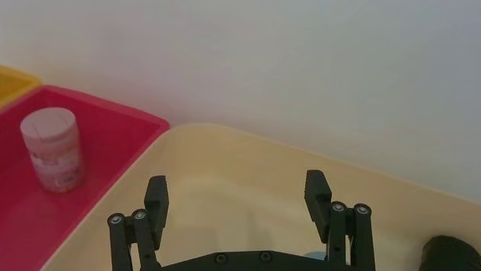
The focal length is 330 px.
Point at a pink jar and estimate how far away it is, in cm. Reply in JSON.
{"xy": [49, 130], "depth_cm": 31.0}
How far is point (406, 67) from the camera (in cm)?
31.5
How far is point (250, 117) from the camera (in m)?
0.412
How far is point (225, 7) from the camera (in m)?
0.349
